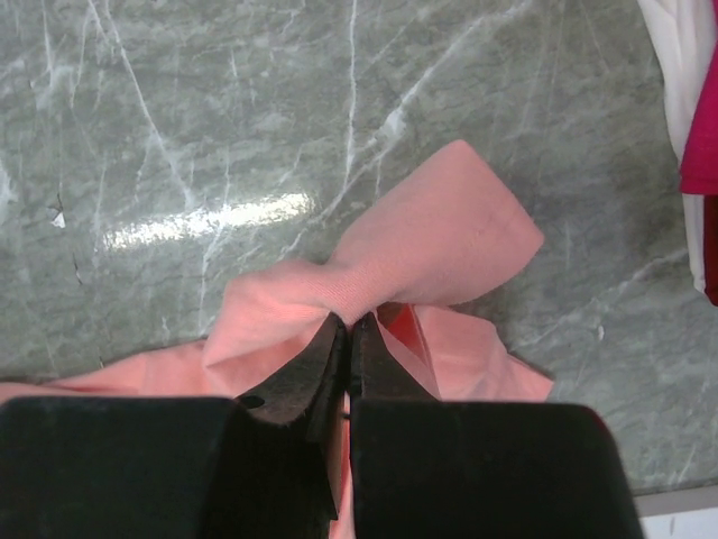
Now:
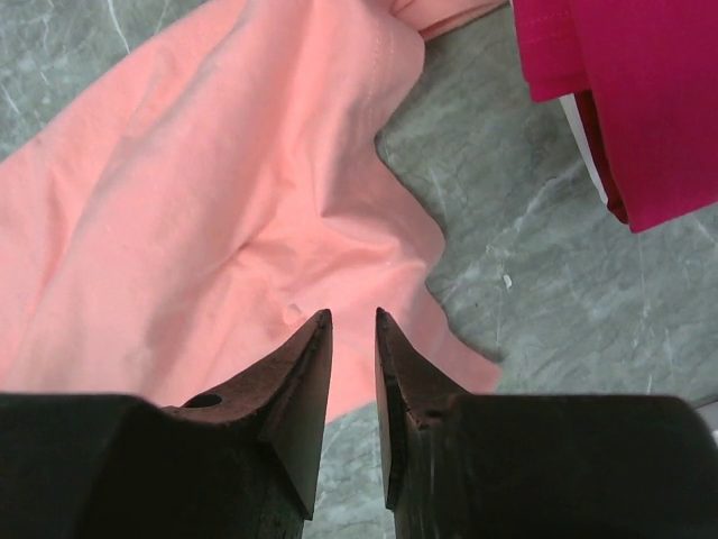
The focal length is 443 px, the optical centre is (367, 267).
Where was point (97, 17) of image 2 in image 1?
[337, 25]
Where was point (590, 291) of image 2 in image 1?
[665, 358]
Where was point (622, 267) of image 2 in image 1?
[694, 345]
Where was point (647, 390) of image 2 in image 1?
[690, 457]
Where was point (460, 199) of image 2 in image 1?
[583, 253]
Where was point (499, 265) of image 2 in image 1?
[598, 316]
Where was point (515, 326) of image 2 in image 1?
[596, 372]
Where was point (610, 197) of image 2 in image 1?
[709, 282]
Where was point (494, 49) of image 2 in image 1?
[642, 147]
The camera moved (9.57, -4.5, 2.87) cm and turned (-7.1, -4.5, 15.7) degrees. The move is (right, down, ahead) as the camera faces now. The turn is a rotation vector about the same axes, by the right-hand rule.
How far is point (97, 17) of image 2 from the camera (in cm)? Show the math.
Same point in image 1: (337, 25)
Lens distortion: small
Without the rotation = (337, 25) rotated by (7.1, 4.5, -15.7) degrees = (294, -35)
Parallax in x = 294 - 97 = 197 px
Pixels from centre = 294 - 367 = -73 px
Depth = (focal length * move right - pixels from centre * move ahead) / parallax = (443 * 9.57 - (-73) * 2.87) / 197 = (4239.51 - (-209.51)) / 197 = 4449.02 / 197 = 22.6 cm
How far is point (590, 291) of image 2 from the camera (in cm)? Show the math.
Same point in image 1: (665, 358)
Lens distortion: small
Without the rotation = (665, 358) rotated by (7.1, 4.5, -15.7) degrees = (723, 214)
Parallax in x = 723 - 590 = 133 px
Pixels from centre = 723 - 367 = 356 px
Depth = (focal length * move right - pixels from centre * move ahead) / parallax = (443 * 9.57 - 356 * 2.87) / 133 = (4239.51 - 1021.72) / 133 = 3217.79 / 133 = 24.2 cm
